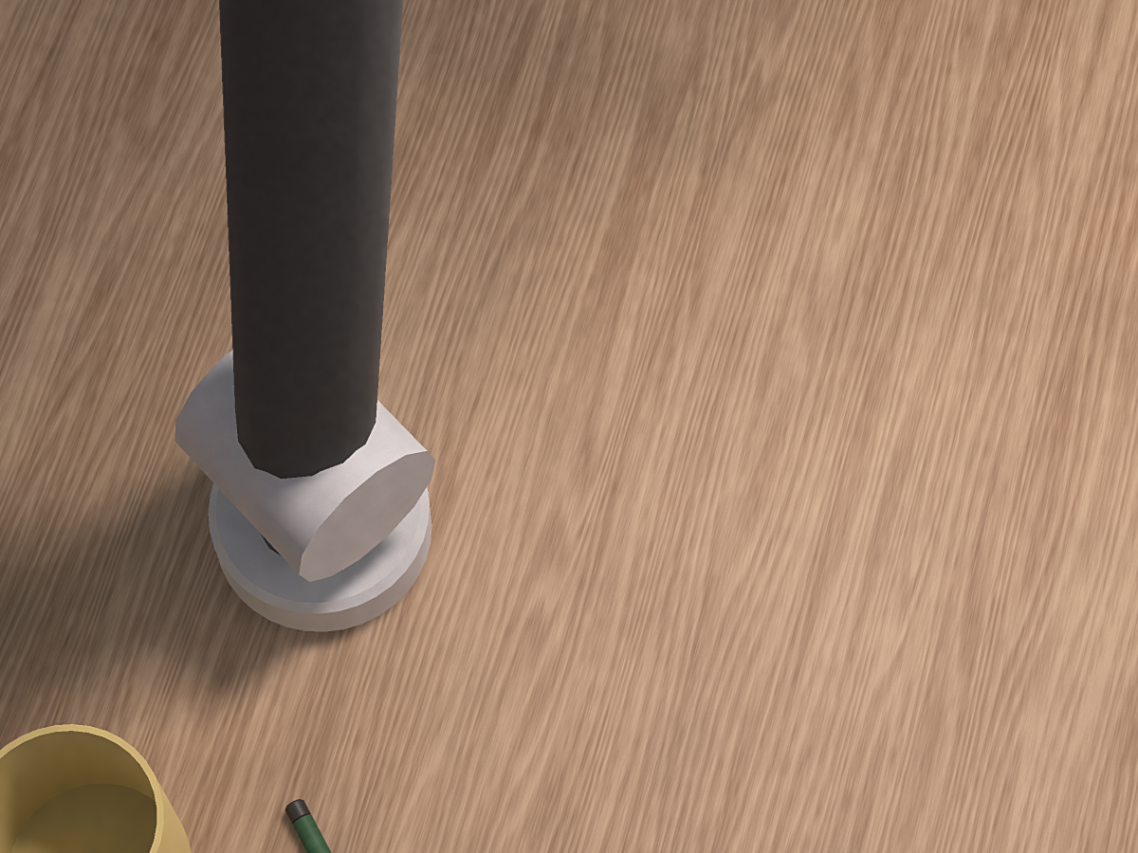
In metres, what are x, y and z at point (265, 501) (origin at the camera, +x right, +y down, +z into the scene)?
(-0.134, 0.033, 1.111)

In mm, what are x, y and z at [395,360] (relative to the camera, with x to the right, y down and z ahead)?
(-88, -33, 1277)

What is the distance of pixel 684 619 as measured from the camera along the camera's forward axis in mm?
1224

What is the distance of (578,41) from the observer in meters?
1.353

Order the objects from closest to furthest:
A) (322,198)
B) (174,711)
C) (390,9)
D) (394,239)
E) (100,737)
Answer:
(390,9) → (322,198) → (100,737) → (174,711) → (394,239)

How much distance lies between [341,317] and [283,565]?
0.791 feet

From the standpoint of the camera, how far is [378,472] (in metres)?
1.101

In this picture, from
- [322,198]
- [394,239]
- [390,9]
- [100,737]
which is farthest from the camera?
[394,239]

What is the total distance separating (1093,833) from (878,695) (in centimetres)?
11.9

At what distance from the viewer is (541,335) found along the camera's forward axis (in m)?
1.283

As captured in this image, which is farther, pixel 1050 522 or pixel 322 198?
pixel 1050 522

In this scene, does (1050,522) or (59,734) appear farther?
(1050,522)

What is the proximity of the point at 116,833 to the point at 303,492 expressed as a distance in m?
0.203

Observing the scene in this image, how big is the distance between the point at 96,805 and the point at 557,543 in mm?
254

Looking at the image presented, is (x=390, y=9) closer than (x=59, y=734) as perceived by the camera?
Yes

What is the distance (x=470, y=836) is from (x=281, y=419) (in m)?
0.244

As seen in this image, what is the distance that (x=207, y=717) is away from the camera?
3.946 ft

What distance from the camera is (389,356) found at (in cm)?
127.8

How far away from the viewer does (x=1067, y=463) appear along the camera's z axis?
4.124ft

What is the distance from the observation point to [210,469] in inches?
44.60

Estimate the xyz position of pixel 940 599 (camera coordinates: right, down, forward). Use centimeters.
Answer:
(18.1, 8.5, 122.8)

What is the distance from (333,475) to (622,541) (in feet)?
0.641

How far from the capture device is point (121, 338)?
1.281m
